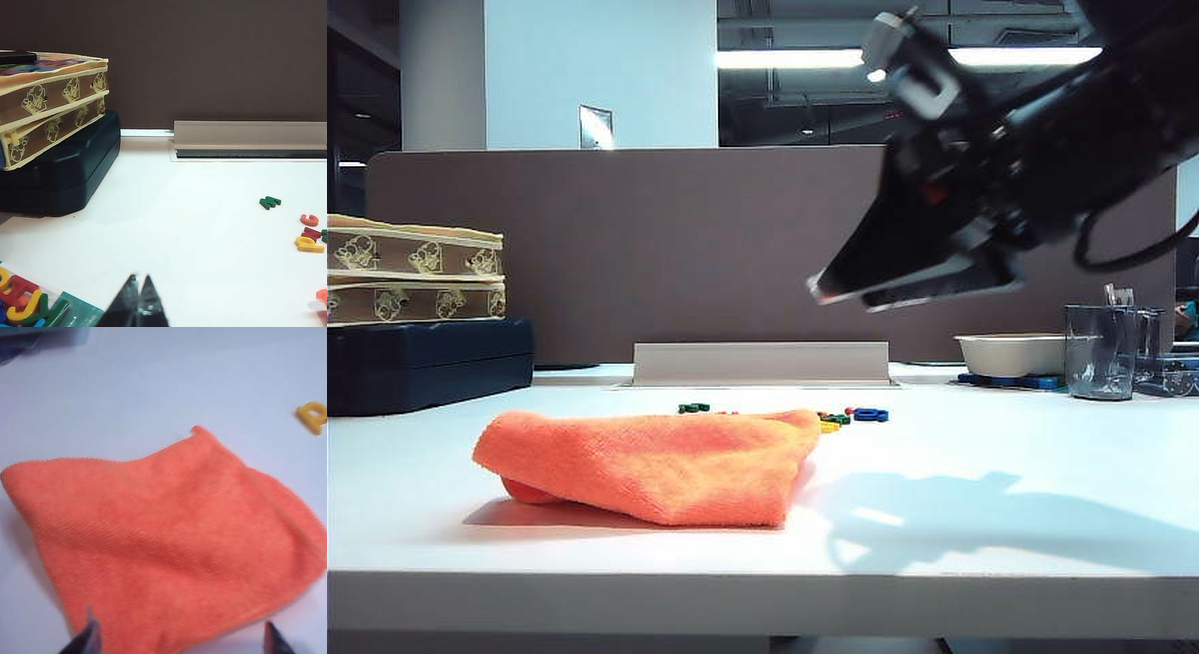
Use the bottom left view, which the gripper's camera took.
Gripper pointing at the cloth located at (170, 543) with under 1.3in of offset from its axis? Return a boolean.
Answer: false
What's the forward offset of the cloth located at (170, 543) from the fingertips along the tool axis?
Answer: Counting only the direction the gripper points, the cloth located at (170, 543) is ahead of the jaw tips by 9.3cm.
